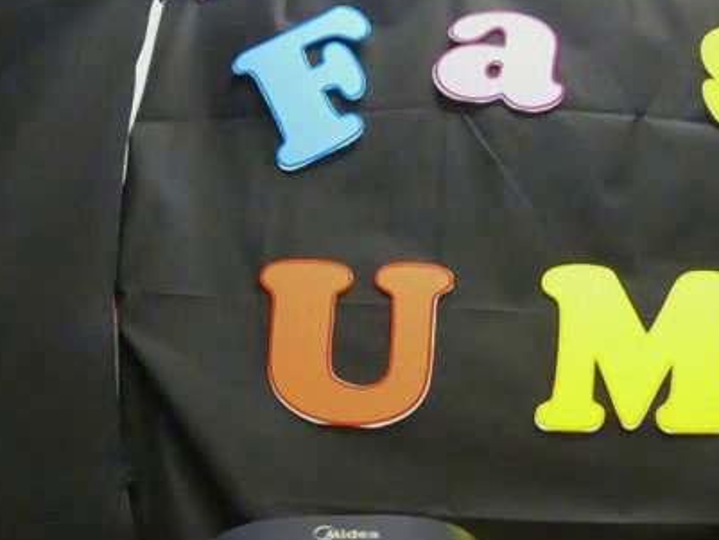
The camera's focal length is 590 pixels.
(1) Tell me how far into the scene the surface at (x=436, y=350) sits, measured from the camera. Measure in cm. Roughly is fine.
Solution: 86 centimeters
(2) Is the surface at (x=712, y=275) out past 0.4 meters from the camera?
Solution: Yes
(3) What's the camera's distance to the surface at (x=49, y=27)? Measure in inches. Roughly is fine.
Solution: 32 inches
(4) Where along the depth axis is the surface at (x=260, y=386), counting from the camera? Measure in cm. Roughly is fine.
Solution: 91 centimeters
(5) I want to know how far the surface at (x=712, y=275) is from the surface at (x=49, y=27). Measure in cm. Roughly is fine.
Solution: 120 centimeters
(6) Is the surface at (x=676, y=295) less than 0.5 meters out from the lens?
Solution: No
